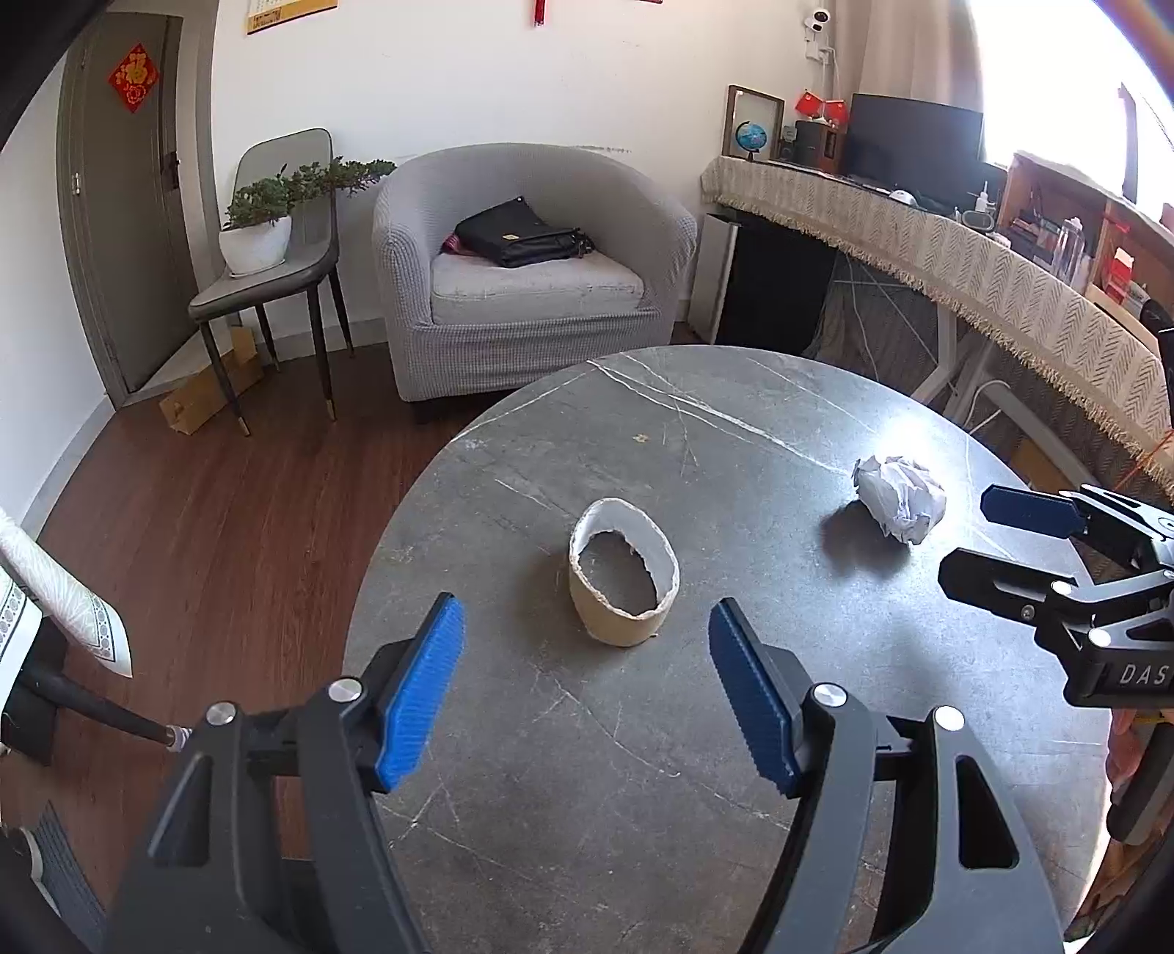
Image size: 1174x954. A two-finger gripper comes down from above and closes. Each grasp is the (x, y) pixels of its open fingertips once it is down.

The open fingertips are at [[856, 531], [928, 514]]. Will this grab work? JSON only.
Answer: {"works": true}

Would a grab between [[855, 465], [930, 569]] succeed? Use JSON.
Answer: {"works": true}

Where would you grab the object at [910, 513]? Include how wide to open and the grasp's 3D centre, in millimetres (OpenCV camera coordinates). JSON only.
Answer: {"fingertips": [[833, 470], [941, 555]], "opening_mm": 80, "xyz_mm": [164, 14, 202]}

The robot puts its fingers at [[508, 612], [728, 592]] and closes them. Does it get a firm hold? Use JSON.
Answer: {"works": true}

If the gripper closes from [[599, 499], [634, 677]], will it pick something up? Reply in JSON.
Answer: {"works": true}

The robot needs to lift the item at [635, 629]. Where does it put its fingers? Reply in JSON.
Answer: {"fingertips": [[540, 575], [695, 575]]}

